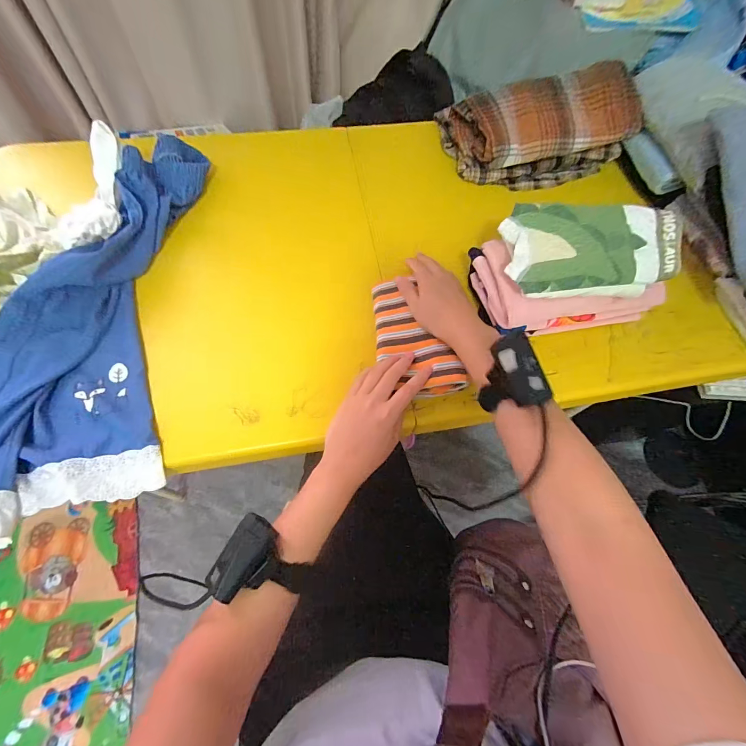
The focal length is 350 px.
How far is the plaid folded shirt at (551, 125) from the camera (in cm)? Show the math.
Edge pixels: (444, 151), (639, 96)
Physical size ≈ 34.6 cm
Apparent size = √((639 - 444)² + (151 - 96)²) = 203 px
Distance from the camera = focal length · physical size / apparent size = 350 · 34.6 / 203 = 59.7 cm
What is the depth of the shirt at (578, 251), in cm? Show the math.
Edge pixels: (498, 232), (682, 228)
Physical size ≈ 21.7 cm
Apparent size = √((682 - 498)² + (232 - 228)²) = 184 px
Distance from the camera = focal length · physical size / apparent size = 350 · 21.7 / 184 = 41.3 cm
